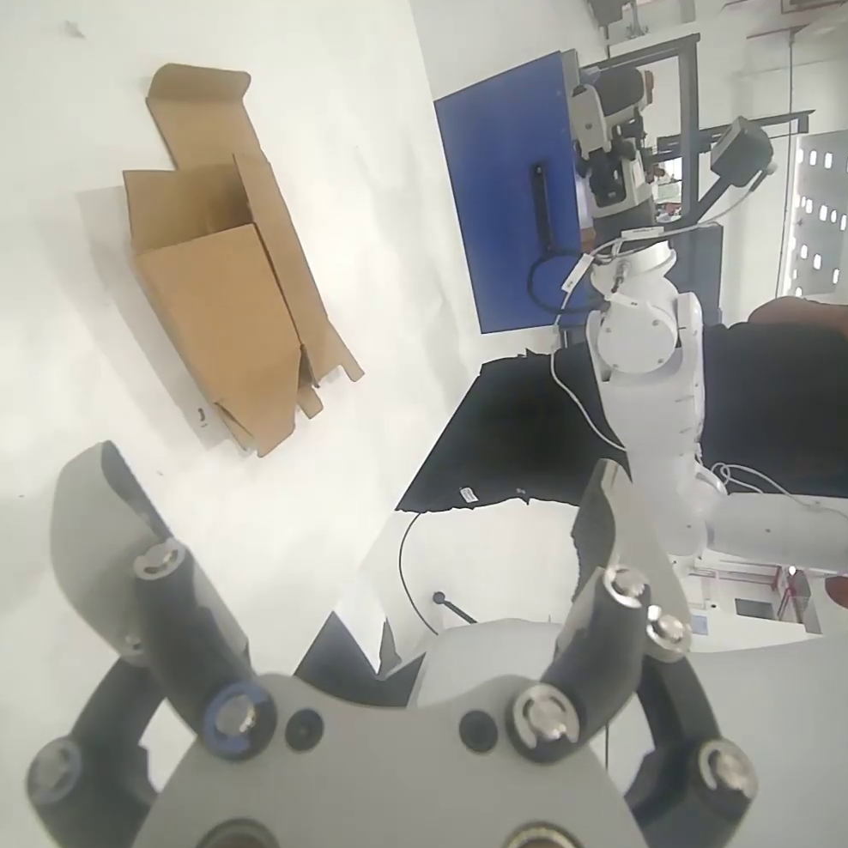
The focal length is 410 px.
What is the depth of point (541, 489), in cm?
93.0
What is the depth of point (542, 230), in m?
0.67
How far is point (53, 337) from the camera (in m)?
0.18
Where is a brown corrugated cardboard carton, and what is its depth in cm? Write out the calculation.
Location: (218, 256)
Edge pixels: (155, 73), (291, 430)
Apparent span = sqrt((291 - 155)**2 + (430 - 73)**2) = 382 px
True span ~ 21.8 cm
Distance from the camera = focal length * true span / apparent span = 410 * 21.8 / 382 = 23.4 cm
